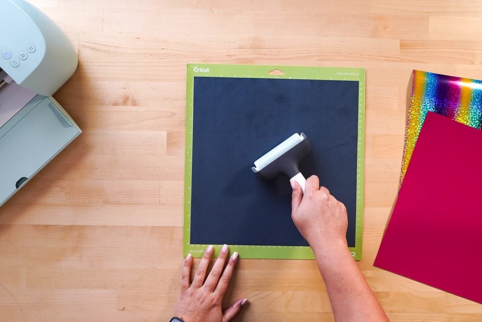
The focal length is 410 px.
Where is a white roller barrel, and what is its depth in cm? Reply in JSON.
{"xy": [278, 152], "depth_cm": 72.2}
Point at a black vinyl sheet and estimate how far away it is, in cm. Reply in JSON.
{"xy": [250, 137], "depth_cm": 76.7}
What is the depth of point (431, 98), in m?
0.775
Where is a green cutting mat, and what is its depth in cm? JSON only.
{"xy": [265, 74], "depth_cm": 77.1}
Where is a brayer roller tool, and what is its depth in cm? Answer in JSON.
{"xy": [285, 159], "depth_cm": 72.2}
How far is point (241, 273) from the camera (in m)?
0.770
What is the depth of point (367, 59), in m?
0.780
